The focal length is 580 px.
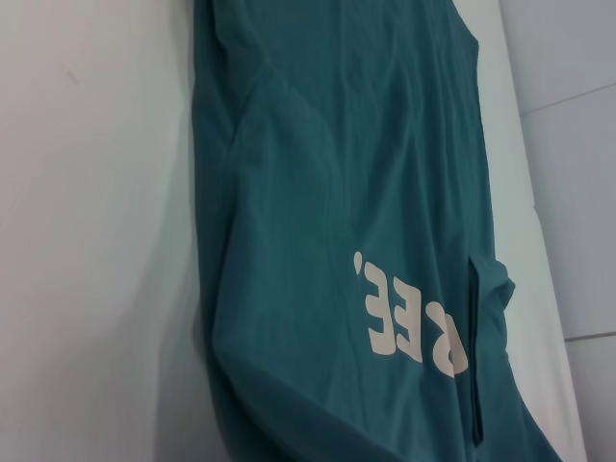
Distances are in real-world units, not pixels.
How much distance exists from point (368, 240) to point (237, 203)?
0.126m

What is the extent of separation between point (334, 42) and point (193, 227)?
0.676 feet

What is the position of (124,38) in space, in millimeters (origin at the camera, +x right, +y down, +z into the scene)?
(-68, -76, 227)

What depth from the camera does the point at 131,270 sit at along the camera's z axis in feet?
0.666

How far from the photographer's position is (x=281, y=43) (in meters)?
0.321

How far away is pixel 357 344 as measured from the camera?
0.307 metres

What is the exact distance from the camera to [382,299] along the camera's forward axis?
0.360m

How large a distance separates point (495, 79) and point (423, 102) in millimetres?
407

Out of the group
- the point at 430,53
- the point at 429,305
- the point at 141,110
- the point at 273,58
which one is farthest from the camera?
the point at 430,53

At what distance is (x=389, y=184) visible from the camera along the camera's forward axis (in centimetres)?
39.4

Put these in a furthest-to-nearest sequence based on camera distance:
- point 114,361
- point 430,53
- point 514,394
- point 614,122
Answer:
point 614,122 > point 430,53 > point 514,394 > point 114,361

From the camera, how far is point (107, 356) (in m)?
0.187

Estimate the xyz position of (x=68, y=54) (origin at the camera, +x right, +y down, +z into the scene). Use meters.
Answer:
(-0.080, -0.062, 0.202)

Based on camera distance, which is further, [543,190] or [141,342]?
[543,190]

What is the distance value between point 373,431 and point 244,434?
0.316 ft

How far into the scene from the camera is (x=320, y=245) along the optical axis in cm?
29.6

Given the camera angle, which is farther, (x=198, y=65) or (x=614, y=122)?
(x=614, y=122)

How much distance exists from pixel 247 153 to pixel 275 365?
93 millimetres

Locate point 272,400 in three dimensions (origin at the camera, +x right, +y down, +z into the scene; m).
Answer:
(-0.011, 0.065, 0.229)

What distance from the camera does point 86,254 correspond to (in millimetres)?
189

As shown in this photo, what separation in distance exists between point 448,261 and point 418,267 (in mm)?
50

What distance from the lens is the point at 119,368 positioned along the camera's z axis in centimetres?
19.0

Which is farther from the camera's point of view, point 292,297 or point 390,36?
point 390,36
